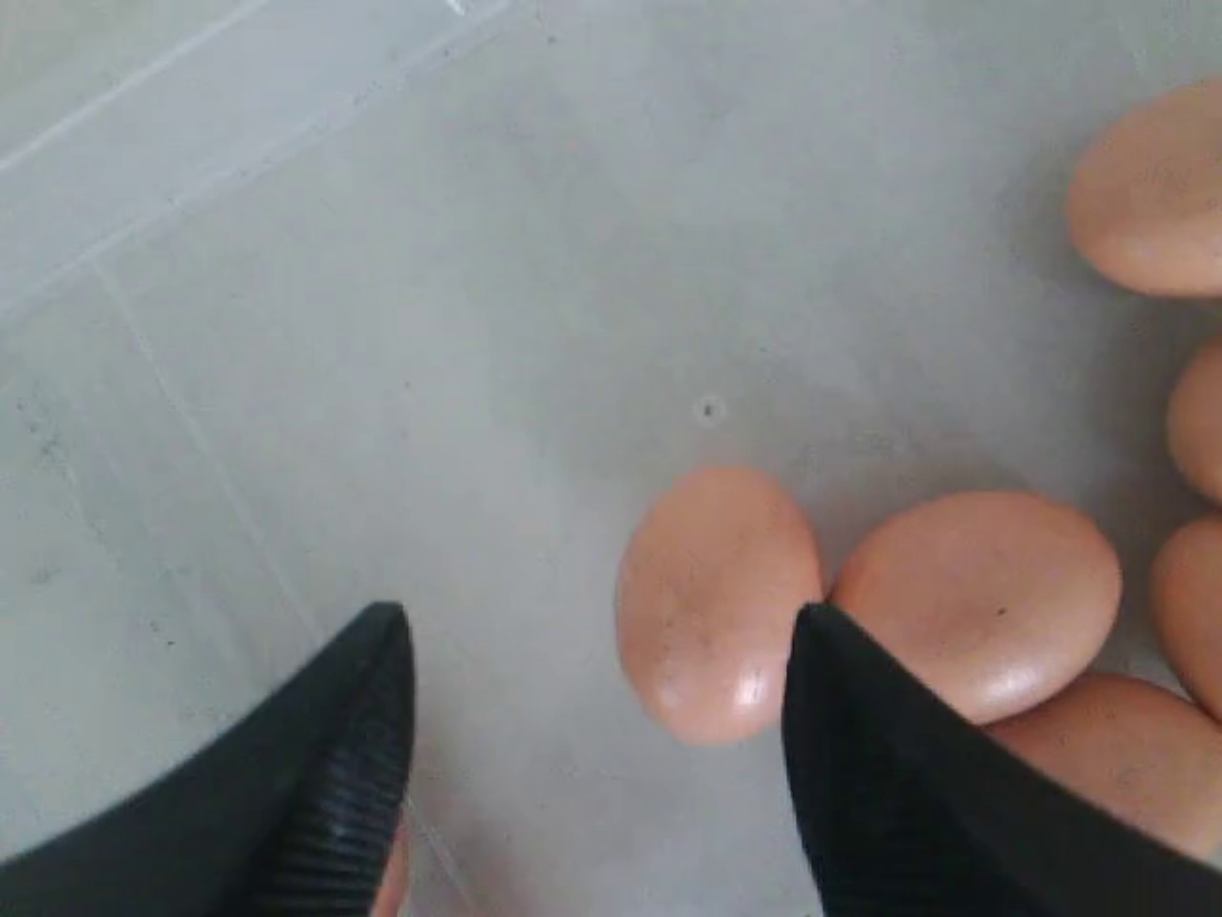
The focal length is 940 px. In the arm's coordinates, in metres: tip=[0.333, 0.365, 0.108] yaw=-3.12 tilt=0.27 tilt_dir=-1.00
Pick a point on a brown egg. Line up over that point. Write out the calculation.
Brown egg: pixel (718, 572)
Where the gripper would land: (648, 537)
Offset right in the picture ≈ 0.014 m
Offset up in the picture ≈ -0.003 m
Picture right, in the arm's axes = (cos(yaw), sin(yaw)) = (cos(-3.12), sin(-3.12)) = (-1.000, -0.022)
Picture up, in the arm's axes = (-sin(yaw), cos(yaw)) = (0.022, -1.000)
Move = offset right × picture right + offset up × picture up = 0.014 × (-1.000, -0.022) + (-0.003) × (0.022, -1.000) = (-0.014, 0.003) m
Target = tip + move = (0.333, 0.365) + (-0.014, 0.003) = (0.319, 0.368) m
Distance to move = √((-0.014)² + 0.003²) = 0.014 m
Lined up to begin with (within 0.02 m)? 0.014 < 0.02, so yes
